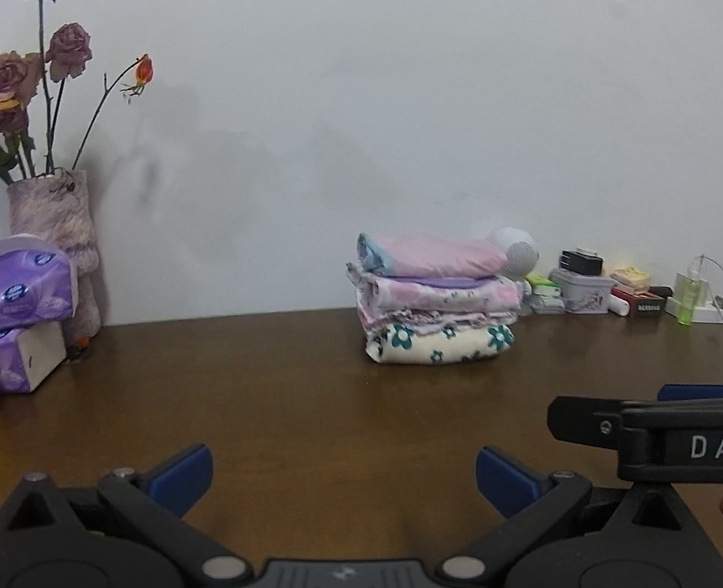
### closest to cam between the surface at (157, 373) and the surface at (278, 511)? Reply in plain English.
The surface at (278, 511) is the nearer one.

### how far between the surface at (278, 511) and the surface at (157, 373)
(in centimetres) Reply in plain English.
Close to 24.9 cm.

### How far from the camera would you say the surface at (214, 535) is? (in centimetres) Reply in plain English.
Approximately 20.0 cm.

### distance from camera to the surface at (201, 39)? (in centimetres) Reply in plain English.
Around 49.3 cm.

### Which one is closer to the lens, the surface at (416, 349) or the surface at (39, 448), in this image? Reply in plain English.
The surface at (39, 448) is closer.

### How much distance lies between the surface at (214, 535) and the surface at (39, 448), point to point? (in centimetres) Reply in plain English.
My estimate is 20.2 cm.

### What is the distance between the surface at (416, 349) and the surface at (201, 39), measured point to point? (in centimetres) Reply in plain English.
53.8 cm

